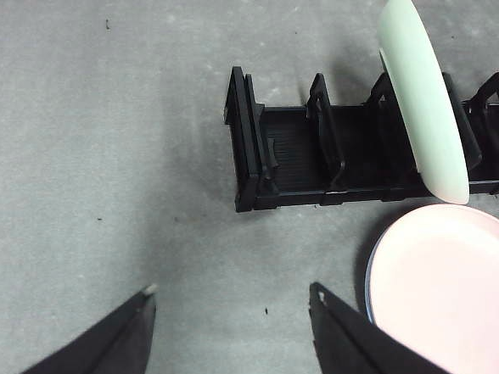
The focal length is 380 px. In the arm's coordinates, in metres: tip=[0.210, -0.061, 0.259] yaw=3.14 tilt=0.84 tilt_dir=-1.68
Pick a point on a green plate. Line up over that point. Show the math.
Green plate: pixel (423, 102)
Where the gripper would land: (203, 365)
Gap right in the picture: about 0.150 m
Gap up in the picture: about 0.169 m
Picture right, in the arm's axes = (cos(yaw), sin(yaw)) = (cos(3.14), sin(3.14)) = (-1.000, 0.002)
Picture up, in the arm's axes = (-sin(yaw), cos(yaw)) = (-0.002, -1.000)
Move = gap right * picture right + gap up * picture up = 0.150 * (-1.000, 0.002) + 0.169 * (-0.002, -1.000) = (-0.150, -0.169) m
Goal = tip + move = (0.210, -0.061) + (-0.150, -0.169) = (0.060, -0.230) m
Distance to move = sqrt((-0.150)^2 + (-0.169)^2) = 0.226 m
Lined up to begin with (within 0.02 m)? 0.226 >= 0.02, so no
